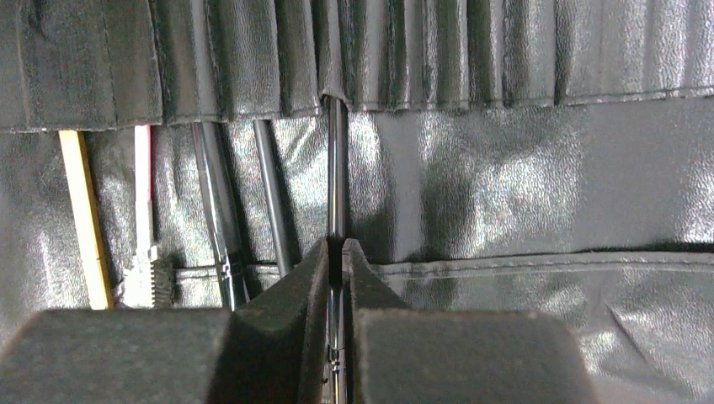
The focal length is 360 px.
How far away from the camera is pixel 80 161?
14.8 centimetres

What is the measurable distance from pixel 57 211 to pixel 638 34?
238 mm

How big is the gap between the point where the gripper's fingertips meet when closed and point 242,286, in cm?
4.3

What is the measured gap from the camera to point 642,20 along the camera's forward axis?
0.126 metres

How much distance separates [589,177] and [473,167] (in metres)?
0.044

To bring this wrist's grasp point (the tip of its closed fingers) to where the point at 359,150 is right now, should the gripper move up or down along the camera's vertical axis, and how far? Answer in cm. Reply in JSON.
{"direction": "up", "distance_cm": 3.8}

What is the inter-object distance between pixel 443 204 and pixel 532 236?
37mm

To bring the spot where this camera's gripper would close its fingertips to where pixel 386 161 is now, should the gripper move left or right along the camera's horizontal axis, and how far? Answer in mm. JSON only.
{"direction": "right", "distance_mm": 18}

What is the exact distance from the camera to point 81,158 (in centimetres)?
14.7

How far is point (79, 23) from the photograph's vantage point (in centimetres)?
14.1

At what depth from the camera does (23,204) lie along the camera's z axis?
0.506ft

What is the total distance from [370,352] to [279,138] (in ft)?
0.384

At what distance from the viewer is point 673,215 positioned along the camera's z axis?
0.450 feet

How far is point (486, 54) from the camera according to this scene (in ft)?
0.423

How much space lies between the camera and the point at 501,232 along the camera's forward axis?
142mm

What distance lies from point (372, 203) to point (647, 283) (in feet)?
0.368

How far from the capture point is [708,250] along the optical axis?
0.139 metres

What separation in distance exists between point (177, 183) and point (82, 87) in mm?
53

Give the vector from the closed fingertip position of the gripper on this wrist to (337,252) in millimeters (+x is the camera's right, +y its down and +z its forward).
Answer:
(0, -1, -17)

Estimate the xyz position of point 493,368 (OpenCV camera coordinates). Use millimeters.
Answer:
(12, 14, 30)

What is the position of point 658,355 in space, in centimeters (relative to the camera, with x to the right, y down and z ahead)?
(12.3, 6.3, 14.4)

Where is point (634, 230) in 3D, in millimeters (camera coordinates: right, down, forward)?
(109, 12, 139)
